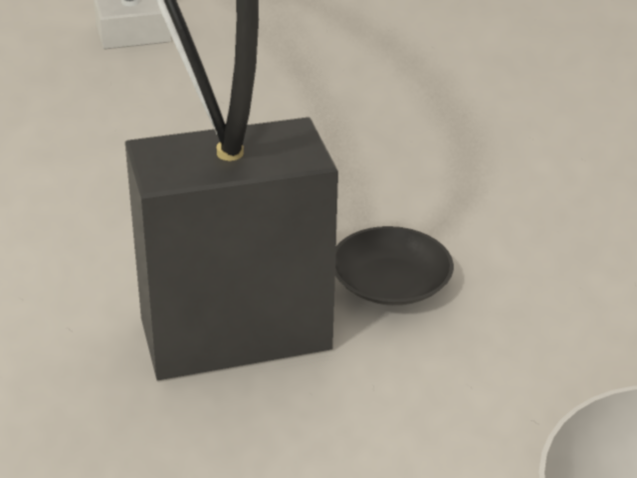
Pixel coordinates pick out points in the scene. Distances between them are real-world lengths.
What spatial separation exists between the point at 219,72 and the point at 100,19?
0.417 ft

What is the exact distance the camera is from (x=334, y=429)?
78.2 centimetres

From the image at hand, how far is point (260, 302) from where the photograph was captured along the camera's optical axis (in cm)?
79.7

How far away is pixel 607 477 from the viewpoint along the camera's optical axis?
728mm

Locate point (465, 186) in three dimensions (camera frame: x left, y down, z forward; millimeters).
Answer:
(-122, -43, 1007)

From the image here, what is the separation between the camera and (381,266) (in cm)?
91.3

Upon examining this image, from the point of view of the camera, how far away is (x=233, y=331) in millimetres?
806

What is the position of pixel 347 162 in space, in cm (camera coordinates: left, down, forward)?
(-2.5, -6.5, 103.3)

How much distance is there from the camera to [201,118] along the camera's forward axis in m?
1.087

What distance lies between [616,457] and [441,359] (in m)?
0.150

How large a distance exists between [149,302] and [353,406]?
15.0cm

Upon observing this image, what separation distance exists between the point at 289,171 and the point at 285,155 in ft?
0.059

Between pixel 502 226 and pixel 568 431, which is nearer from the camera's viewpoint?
pixel 568 431

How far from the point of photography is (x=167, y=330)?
0.790 metres

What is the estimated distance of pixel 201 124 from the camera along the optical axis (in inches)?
42.42

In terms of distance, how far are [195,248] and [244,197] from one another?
4.6 cm

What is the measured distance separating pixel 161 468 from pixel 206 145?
0.665 ft

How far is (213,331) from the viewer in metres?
0.801

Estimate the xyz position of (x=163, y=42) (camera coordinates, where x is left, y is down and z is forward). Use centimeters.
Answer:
(15.2, -19.3, 119.7)
